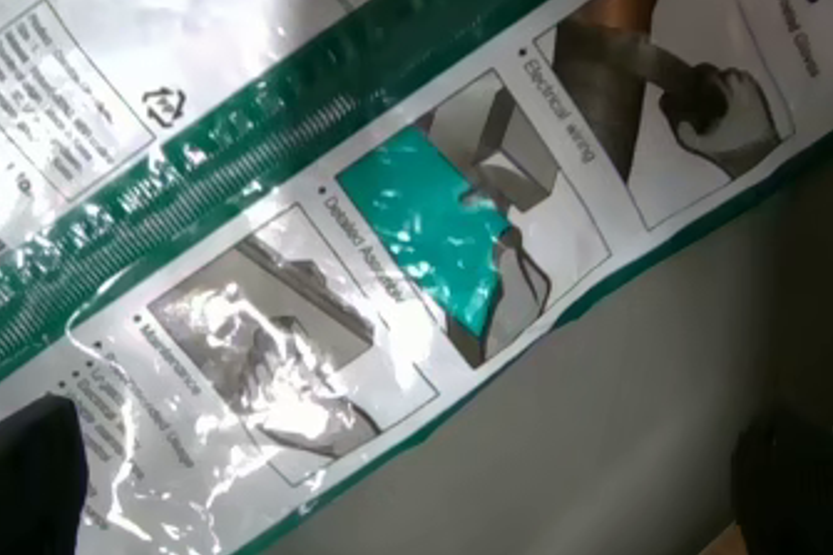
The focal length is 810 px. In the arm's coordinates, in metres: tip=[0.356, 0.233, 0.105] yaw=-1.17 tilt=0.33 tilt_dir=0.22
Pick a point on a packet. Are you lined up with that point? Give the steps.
Packet: at (456, 11)
Going straight down, the gripper lands at: (378, 273)
Offset right in the image ≈ 0.015 m
Offset up in the image ≈ 0.054 m
Image right, in the arm's axes = (cos(yaw), sin(yaw)) = (cos(-1.17), sin(-1.17)) = (0.390, -0.921)
Image up, in the arm's axes = (-sin(yaw), cos(yaw)) = (0.921, 0.390)
Move = offset right × image right + offset up × image up = 0.015 × (0.390, -0.921) + 0.054 × (0.921, 0.390) = (0.056, 0.007) m
Goal = tip + move = (0.356, 0.233) + (0.056, 0.007) = (0.412, 0.240) m
Length of the move = √(0.056² + 0.007²) = 0.056 m
Lined up (within 0.02 m)? 0.056 ≥ 0.02, so no
